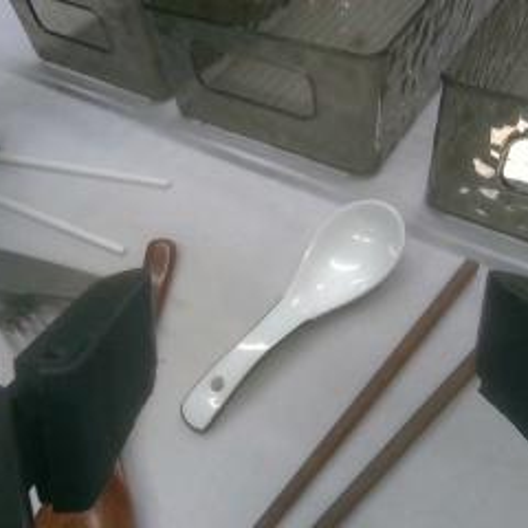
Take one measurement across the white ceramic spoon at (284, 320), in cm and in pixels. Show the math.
True size ≈ 14.1 cm
Edges: (185, 420), (395, 210)
Size in the image = √((395 − 185)² + (420 − 210)²) = 297 px
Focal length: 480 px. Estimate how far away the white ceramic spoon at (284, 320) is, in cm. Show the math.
Distance from the camera = focal length × true size ÷ size in the image = 480 × 14.1 ÷ 297 = 22.8 cm
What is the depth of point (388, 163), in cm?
28.3
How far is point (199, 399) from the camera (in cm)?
20.5
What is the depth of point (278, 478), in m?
0.187
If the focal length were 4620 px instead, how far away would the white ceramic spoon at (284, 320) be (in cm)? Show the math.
Distance from the camera = focal length × true size ÷ size in the image = 4620 × 14.1 ÷ 297 = 219.3 cm
